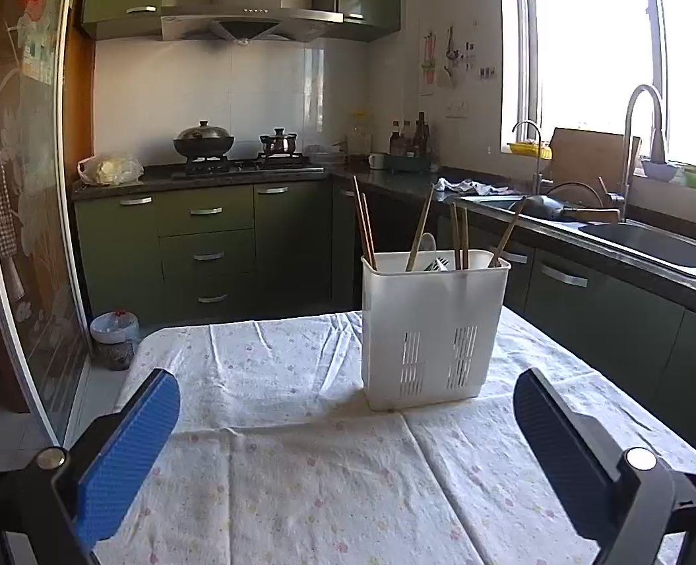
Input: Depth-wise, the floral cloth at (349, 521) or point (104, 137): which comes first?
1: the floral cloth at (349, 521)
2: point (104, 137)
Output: 1: the floral cloth at (349, 521)
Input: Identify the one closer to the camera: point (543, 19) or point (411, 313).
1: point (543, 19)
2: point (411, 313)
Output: 2: point (411, 313)
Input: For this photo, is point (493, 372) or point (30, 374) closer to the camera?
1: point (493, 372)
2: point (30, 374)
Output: 1: point (493, 372)
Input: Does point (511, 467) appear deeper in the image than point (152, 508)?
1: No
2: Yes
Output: 2: Yes
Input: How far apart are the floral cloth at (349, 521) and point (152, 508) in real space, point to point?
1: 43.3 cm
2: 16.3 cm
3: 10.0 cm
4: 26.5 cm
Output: 2: 16.3 cm
